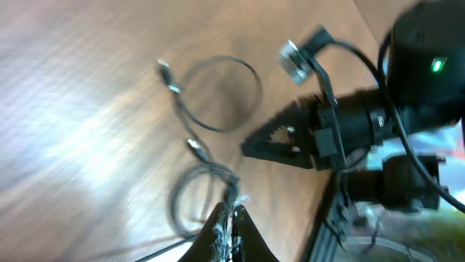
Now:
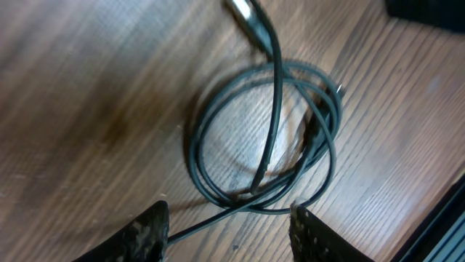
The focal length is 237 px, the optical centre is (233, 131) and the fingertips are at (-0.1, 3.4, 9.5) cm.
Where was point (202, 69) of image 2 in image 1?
[177, 166]
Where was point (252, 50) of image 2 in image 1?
[197, 160]
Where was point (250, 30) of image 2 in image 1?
[197, 153]
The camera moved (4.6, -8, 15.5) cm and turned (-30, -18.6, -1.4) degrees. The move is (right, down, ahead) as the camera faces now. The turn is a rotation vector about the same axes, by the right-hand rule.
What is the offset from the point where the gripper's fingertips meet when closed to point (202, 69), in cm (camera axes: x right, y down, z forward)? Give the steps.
Match in image 1: (177, 166)
Lens distortion: small
Without the rotation = (177, 166) rotated by (30, 18.6, 1.4) degrees = (257, 36)
Parallax in x = 257 - 202 = 55 px
Pixels from centre = 257 - 233 = 24 px
Depth = (focal length · move right - pixels from centre · move ahead) / parallax = (237 · 4.6 - 24 · 15.5) / 55 = (1090.2 - 372) / 55 = 718.2 / 55 = 13.1 cm
Right of the camera = (x - centre x) · depth / focal length = (202 - 233) · 13.1 / 237 = -1.7 cm
Down from the camera = (y - centre y) · depth / focal length = (69 - 131) · 13.1 / 237 = -3.4 cm
Offset = (right, down, depth) - fingertips = (-1.7, -3.4, 13.1) - (-0.1, 3.4, 9.5) = (-1.6, -6.8, 3.6) cm
Between the fingers? no
